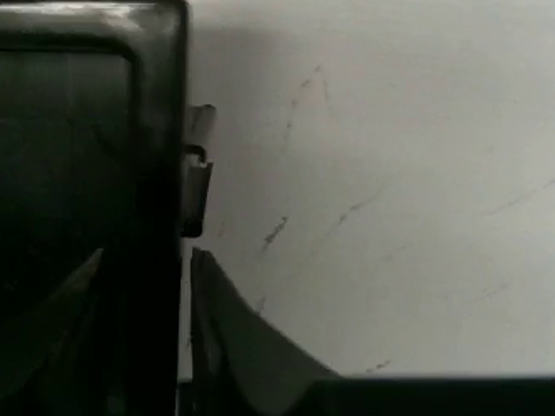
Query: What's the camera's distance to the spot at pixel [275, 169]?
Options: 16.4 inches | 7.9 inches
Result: 7.9 inches
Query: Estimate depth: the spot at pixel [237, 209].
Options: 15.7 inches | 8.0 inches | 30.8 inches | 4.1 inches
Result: 8.0 inches
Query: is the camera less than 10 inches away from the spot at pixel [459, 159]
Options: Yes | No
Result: Yes
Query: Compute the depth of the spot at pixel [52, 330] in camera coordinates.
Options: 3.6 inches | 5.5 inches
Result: 3.6 inches
